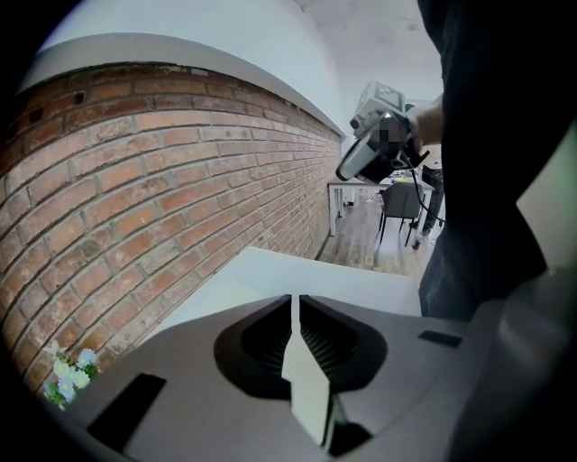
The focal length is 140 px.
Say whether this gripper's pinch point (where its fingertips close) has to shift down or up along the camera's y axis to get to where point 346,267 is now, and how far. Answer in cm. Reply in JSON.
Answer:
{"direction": "down", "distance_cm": 5.5}

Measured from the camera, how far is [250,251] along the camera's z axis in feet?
1.775

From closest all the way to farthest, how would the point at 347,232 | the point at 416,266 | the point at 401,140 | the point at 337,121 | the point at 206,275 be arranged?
the point at 401,140 → the point at 206,275 → the point at 416,266 → the point at 337,121 → the point at 347,232

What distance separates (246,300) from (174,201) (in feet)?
1.118

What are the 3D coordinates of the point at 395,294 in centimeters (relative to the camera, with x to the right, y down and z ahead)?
(25.3, 15.5, 26.5)

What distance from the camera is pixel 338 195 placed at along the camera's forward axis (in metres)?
2.167

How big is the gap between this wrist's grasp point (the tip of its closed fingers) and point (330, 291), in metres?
0.252

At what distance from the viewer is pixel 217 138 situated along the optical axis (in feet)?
1.273

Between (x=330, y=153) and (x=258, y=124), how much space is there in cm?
143.0

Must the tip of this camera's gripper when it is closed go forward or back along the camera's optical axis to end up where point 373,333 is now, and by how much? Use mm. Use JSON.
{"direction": "back", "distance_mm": 59}

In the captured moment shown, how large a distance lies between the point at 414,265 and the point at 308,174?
146.4 cm

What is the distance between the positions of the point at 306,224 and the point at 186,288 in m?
0.934

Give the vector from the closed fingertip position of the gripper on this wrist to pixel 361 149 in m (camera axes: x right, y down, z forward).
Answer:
(0.096, -0.175, 0.062)

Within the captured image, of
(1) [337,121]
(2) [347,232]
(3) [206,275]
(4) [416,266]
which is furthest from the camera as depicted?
(2) [347,232]

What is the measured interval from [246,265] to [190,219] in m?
0.240

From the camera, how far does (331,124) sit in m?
1.261

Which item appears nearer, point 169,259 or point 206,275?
point 169,259

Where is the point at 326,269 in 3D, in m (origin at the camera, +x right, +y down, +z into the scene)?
(0.107, 0.115, 0.390)

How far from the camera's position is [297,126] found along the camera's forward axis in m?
0.850

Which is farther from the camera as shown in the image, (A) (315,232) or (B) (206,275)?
(A) (315,232)

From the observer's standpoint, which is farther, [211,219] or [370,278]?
[211,219]

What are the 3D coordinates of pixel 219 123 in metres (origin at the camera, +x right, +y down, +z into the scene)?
(-0.253, -0.383, 0.377)

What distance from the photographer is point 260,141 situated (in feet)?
1.858

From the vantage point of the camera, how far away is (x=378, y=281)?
31.4cm

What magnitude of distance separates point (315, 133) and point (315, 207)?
2.369 ft

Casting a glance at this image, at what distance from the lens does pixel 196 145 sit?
0.333m

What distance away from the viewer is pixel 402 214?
1.196m
